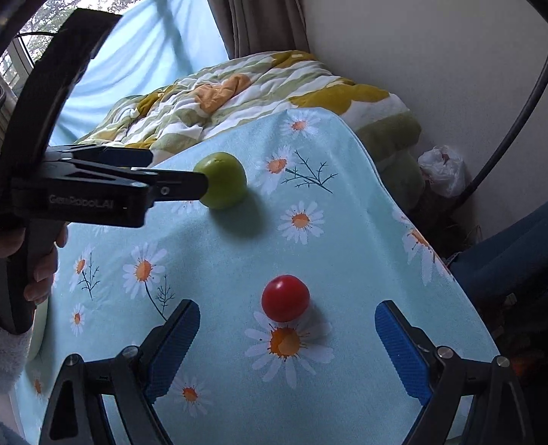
So how far away from us is the surface at (467, 312) in this picture (m)?
Close to 0.094 m.
is the surface at (166, 262) closer than 0.09 m to the camera
no
how far away is the surface at (84, 271) from the camera in this shot
[m]
About 0.226 m from the camera.
How far away does the surface at (200, 295) sit from the point where this was shot (m)?
Close to 0.183 m.
If I'm looking through this camera, how far away is the surface at (434, 66) (m)?
Around 0.414 m.
Estimate depth: the surface at (399, 64). [m]
Maybe 0.534 m.
What depth would a depth sensor at the camera report for the surface at (152, 252) (m)?
Somewhere near 0.217 m.
